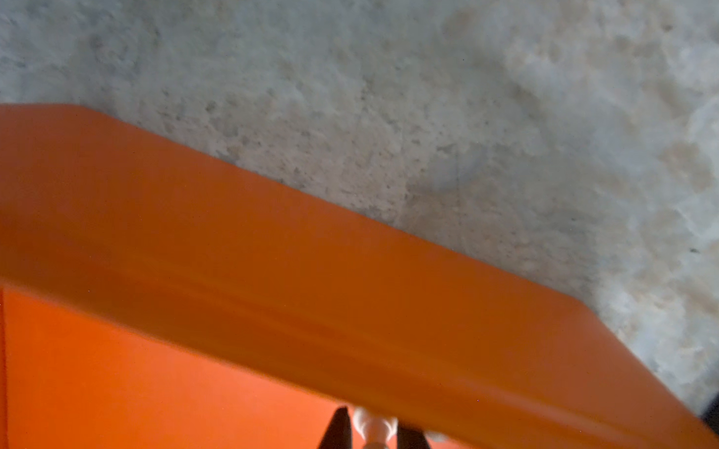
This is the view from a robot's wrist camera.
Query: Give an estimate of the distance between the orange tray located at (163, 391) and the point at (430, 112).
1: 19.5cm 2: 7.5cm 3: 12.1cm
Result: 3
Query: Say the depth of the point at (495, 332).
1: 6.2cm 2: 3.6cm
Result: 1
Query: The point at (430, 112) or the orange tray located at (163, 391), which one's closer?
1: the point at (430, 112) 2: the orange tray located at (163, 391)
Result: 1
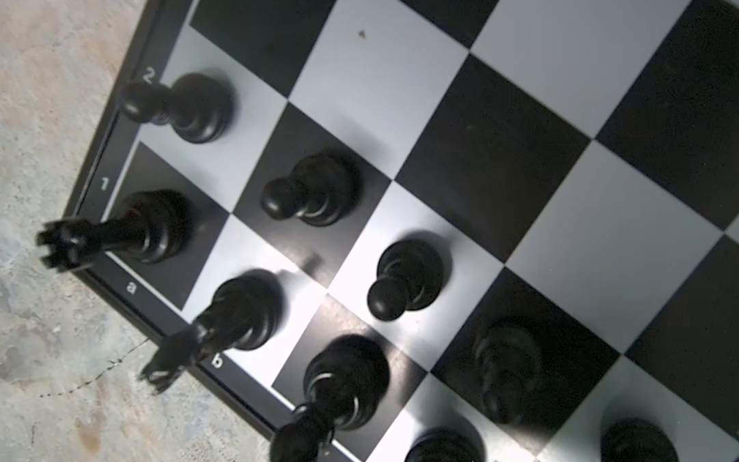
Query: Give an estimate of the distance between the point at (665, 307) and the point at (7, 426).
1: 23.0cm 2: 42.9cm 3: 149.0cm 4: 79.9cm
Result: 1
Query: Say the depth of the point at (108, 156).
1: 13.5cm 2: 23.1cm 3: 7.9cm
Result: 1
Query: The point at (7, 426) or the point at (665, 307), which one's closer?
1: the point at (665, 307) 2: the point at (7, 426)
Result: 1
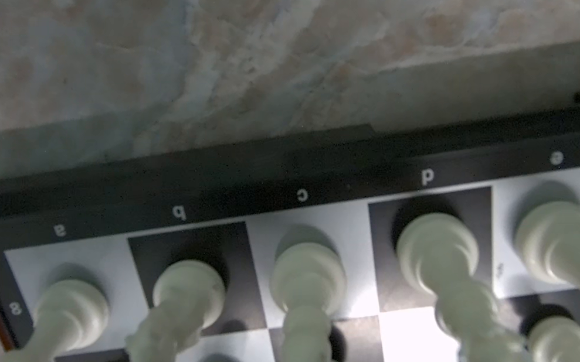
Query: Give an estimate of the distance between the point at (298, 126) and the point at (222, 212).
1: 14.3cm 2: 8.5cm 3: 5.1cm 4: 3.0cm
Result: 4
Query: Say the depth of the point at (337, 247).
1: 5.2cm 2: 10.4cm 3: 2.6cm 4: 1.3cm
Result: 2
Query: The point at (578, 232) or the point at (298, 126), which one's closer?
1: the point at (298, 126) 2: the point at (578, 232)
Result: 2
